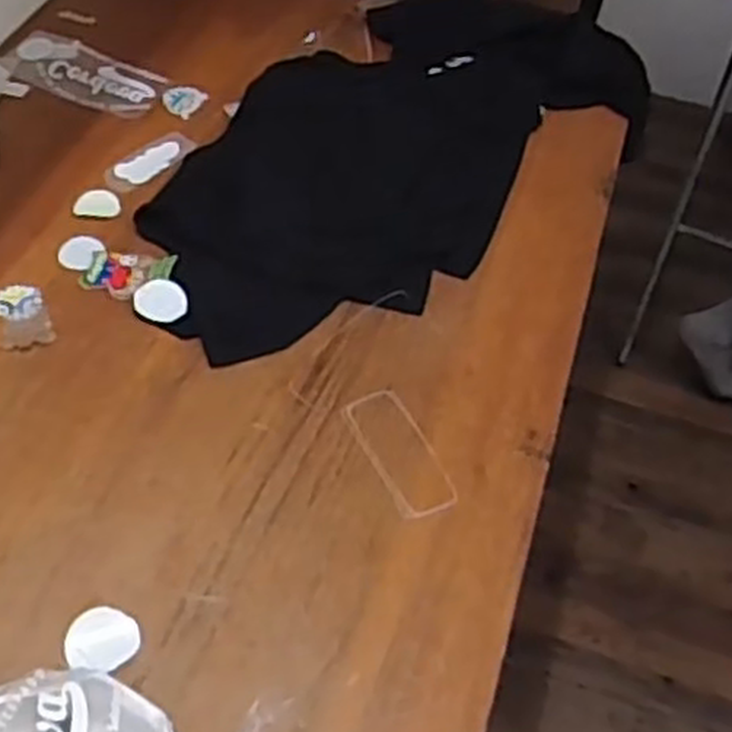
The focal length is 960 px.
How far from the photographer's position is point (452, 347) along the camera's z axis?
1.085 m

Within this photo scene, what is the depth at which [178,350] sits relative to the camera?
41.40 inches

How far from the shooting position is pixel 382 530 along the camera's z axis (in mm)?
935

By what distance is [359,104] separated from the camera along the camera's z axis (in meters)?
1.278

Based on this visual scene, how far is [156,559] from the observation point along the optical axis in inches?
35.14

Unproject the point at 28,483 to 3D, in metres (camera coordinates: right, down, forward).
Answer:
(-0.332, 0.115, 0.938)

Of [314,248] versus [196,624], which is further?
[314,248]

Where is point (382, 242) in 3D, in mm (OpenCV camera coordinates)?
(20, -146, 1135)

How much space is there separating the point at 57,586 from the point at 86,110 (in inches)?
28.04

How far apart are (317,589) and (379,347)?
29.8 cm

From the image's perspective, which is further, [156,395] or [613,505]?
[613,505]

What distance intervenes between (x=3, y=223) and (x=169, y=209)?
202mm

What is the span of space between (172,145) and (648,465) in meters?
1.284

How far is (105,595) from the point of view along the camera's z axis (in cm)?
86.9

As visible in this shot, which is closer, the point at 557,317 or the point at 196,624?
the point at 196,624

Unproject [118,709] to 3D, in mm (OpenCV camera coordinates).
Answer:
(-200, 278, 779)

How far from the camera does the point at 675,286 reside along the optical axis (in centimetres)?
200.0

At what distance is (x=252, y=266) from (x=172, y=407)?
0.675 feet

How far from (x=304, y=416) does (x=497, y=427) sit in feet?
0.668

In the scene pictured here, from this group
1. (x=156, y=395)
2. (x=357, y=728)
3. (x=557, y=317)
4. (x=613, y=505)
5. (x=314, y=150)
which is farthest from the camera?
(x=613, y=505)

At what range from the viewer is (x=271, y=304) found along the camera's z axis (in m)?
1.087

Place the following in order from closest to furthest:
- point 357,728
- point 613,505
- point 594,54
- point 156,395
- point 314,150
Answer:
1. point 357,728
2. point 156,395
3. point 314,150
4. point 594,54
5. point 613,505

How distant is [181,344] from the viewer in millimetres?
1056
